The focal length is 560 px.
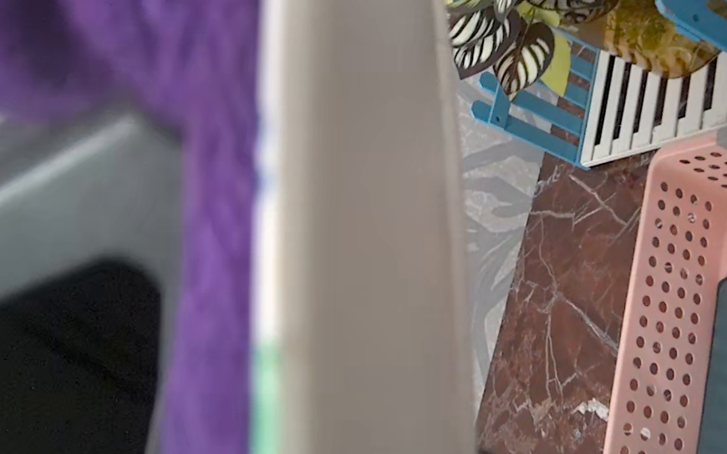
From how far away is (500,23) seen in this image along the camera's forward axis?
1.329 ft

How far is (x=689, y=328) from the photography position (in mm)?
424

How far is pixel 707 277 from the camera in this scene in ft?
1.412

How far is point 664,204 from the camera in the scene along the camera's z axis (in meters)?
0.431

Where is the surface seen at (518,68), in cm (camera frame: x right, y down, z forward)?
(12.3, -11.6, 42.2)

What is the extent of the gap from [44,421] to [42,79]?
50mm

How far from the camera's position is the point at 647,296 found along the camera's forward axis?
42.4 cm

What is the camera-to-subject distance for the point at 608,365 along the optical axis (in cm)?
54.4

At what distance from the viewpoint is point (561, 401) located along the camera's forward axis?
0.597 meters

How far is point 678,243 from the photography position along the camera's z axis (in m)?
0.429

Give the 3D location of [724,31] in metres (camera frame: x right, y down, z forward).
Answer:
(0.257, -0.129, 0.358)

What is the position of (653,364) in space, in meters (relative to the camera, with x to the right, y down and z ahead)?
(0.224, 0.097, 0.422)

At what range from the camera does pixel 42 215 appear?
53 millimetres
